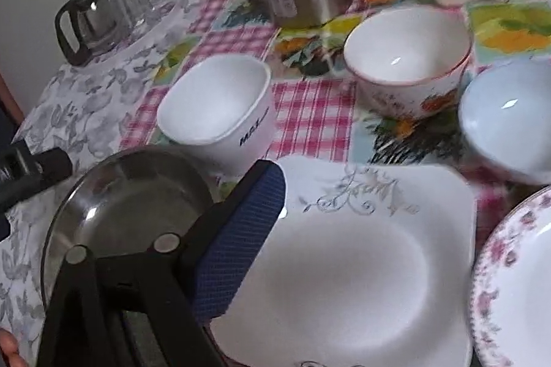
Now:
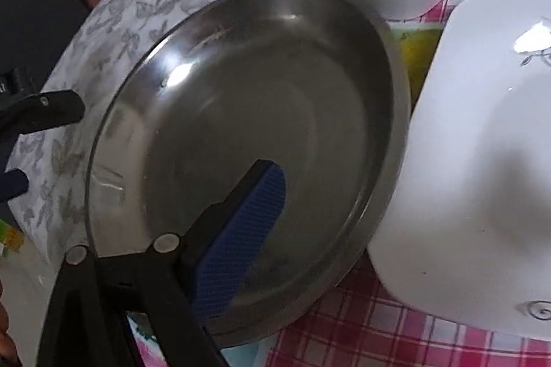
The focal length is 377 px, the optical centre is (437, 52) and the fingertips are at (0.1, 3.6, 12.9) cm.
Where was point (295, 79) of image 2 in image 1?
[170, 217]
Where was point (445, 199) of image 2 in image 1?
[256, 299]
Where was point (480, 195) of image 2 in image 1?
[277, 297]
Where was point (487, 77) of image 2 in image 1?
[280, 221]
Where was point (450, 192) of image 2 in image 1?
[259, 295]
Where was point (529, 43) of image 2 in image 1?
[308, 196]
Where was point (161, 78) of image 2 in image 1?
[82, 212]
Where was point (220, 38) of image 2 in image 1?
[119, 184]
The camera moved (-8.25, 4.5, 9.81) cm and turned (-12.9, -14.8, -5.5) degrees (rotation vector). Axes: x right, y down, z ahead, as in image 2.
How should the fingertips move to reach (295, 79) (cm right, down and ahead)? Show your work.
In image 1: (170, 217)
Lens distortion: too large to triangulate
Depth by eye ≈ 22.4 cm
Right of the camera ≈ -8.9 cm
Down from the camera ≈ 1.6 cm
From the fingertips = (right, down, depth) − fingertips = (-8.9, 1.6, 22.4) − (0.1, 3.6, 12.9) = (-9.0, -2.0, 9.5) cm
Is that point where the fingertips would close? no
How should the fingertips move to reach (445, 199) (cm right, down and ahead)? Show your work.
In image 1: (256, 299)
Lens distortion: too large to triangulate
Depth by eye ≈ 15.1 cm
Right of the camera ≈ 0.3 cm
Down from the camera ≈ 6.2 cm
From the fingertips = (right, down, depth) − fingertips = (0.3, 6.2, 15.1) − (0.1, 3.6, 12.9) = (0.2, 2.6, 2.2) cm
Is that point where the fingertips would close? no
